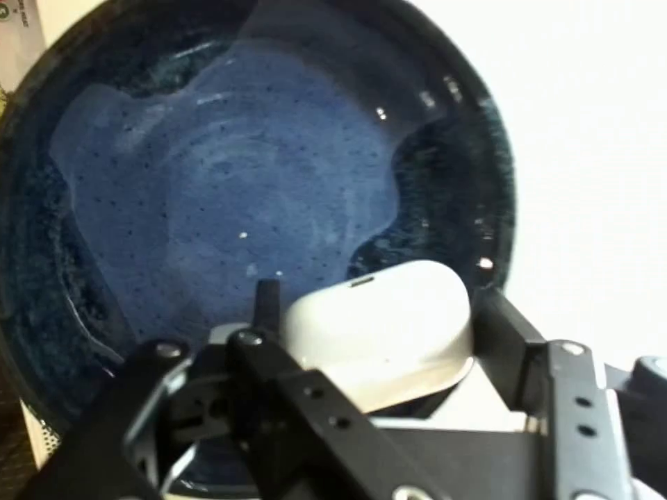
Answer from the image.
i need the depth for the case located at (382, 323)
Approx. 15.4 cm
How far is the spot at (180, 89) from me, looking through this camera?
Approx. 18.9 cm
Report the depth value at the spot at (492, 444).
Approx. 9.5 cm
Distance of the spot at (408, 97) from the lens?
Approx. 19.8 cm
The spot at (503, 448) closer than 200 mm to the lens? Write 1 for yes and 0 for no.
1
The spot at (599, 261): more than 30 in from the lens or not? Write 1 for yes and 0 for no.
0
